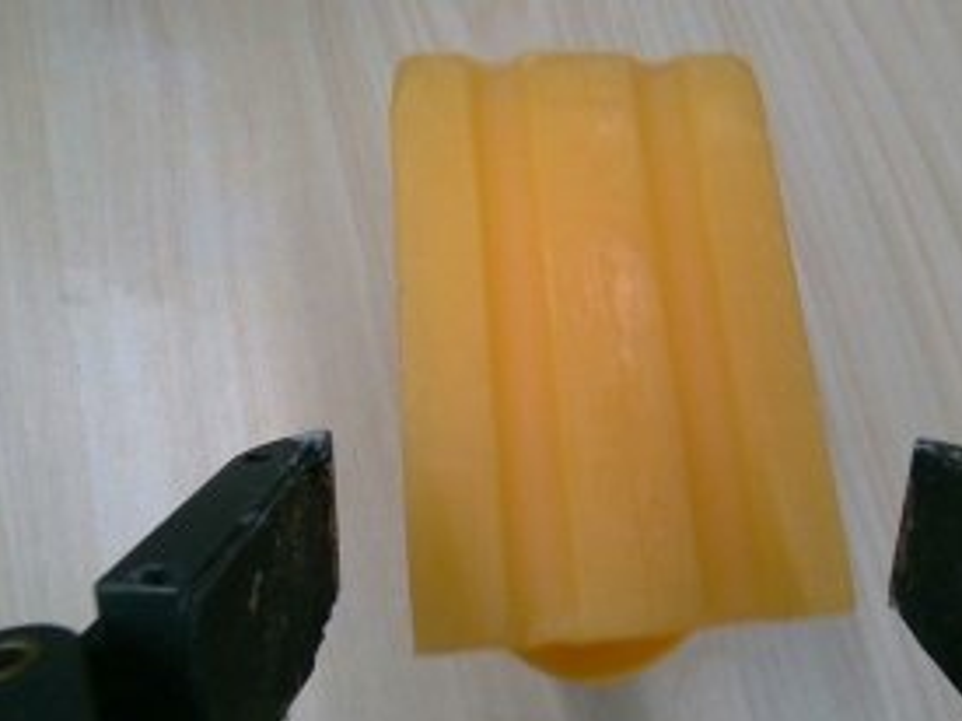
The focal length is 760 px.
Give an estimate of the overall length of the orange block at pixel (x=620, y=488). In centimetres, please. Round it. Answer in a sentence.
It's 11 cm long.
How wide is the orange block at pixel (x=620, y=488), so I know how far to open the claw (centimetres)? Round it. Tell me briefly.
7 cm
